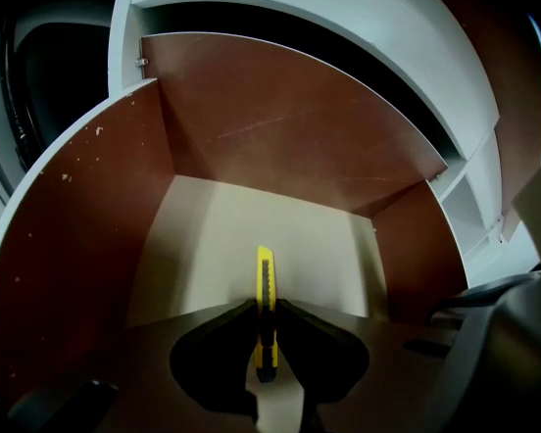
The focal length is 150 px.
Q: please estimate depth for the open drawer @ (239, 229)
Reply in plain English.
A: As far as I can tell, the open drawer @ (239, 229) is 13.3 cm from the camera.
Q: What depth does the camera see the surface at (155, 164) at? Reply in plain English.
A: Relative to the camera, the surface at (155, 164) sits at a depth of 10.4 cm.
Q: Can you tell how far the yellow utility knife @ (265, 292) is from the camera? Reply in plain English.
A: The depth of the yellow utility knife @ (265, 292) is 11.4 cm.
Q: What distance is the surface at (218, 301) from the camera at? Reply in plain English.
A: The camera sees the surface at (218, 301) at a depth of 9.8 cm.
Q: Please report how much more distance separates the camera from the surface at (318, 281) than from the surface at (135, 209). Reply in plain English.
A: The distance from the camera to the surface at (318, 281) exceeds that to the surface at (135, 209) by 3.9 cm.
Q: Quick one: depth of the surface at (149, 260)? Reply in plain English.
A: Looking through the camera, the surface at (149, 260) is about 9.6 cm away.
